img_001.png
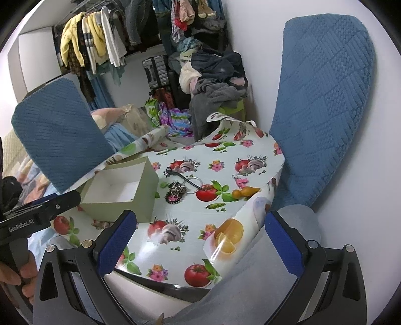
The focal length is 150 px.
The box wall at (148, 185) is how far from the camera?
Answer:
43.9 cm.
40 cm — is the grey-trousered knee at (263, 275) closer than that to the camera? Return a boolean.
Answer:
true
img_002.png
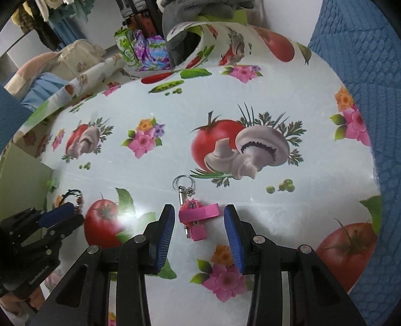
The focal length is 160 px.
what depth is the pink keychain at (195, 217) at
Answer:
Estimated at 12.8 cm.
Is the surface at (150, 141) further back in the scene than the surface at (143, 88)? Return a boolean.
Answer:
false
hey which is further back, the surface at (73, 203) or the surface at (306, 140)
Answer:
The surface at (73, 203), I'd say.
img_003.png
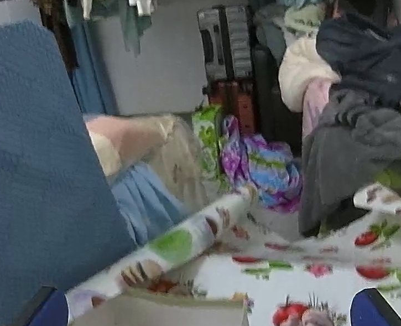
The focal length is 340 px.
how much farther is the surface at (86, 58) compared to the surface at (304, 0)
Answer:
Around 100.6 cm, I think.
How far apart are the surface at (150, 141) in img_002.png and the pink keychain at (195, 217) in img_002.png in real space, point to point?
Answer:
10.4 cm or so.
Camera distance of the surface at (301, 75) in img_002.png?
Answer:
Close to 13.1 cm.
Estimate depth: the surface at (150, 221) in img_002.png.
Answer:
About 14.3 cm.
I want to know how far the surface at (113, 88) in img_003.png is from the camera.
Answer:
The surface at (113, 88) in img_003.png sits about 268.1 cm away.
